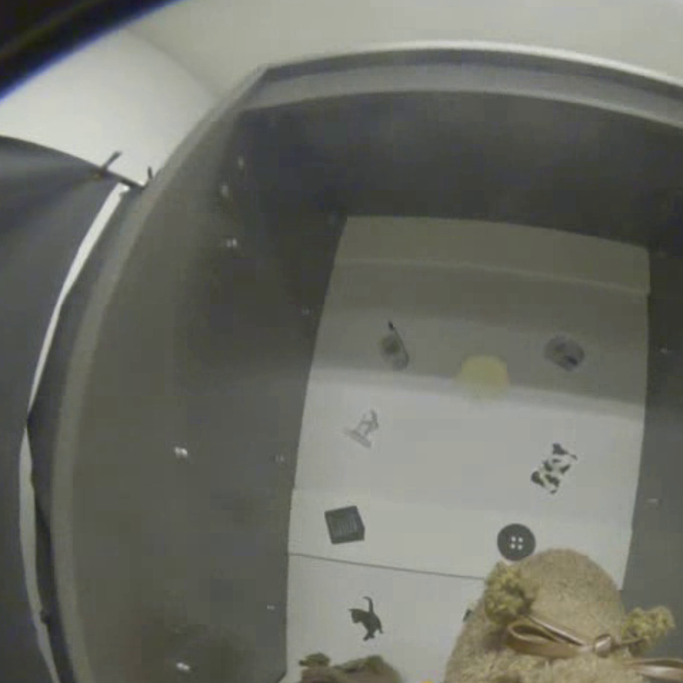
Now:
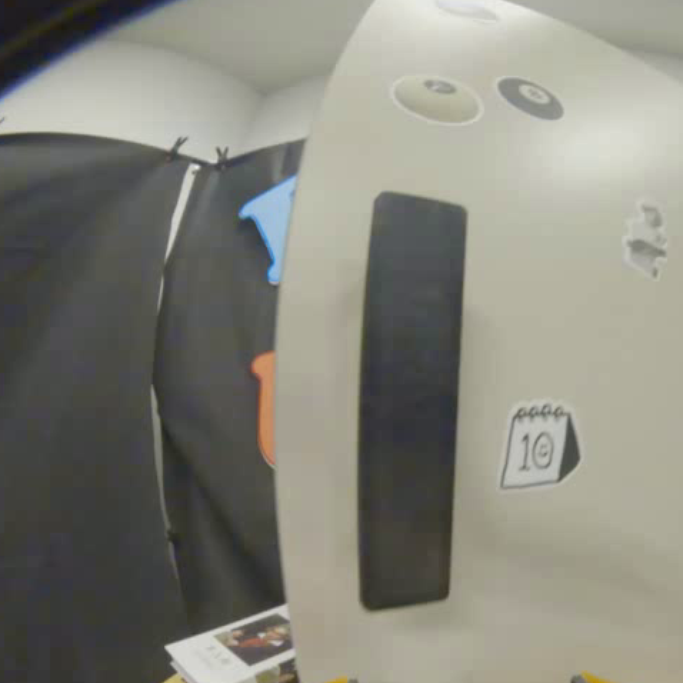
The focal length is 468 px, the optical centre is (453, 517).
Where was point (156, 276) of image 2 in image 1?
[51, 310]
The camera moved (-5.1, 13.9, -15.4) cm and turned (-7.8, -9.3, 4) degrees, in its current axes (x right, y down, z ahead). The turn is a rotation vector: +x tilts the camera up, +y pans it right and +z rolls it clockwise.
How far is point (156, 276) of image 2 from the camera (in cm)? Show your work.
In image 1: (51, 310)
Lens distortion: too large to triangulate
Depth ≈ 81.8 cm
